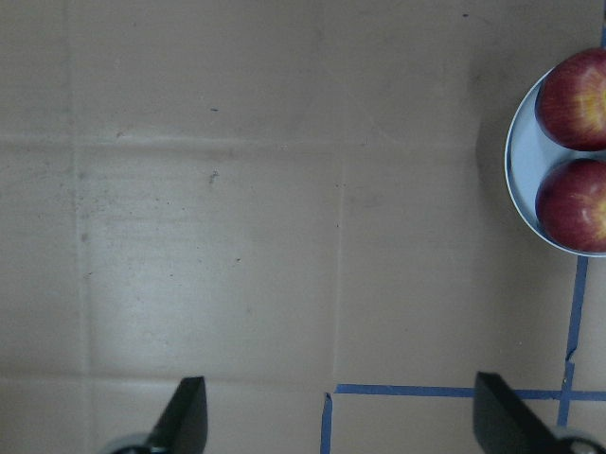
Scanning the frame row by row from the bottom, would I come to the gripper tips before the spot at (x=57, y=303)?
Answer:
Yes
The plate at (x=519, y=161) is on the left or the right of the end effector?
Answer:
Right
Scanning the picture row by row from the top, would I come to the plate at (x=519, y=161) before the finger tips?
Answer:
Yes
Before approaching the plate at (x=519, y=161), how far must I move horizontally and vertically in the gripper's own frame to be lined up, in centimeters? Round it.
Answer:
Right: 18 centimeters, then up: 10 centimeters
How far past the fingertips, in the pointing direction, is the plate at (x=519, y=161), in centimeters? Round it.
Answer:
24 centimeters
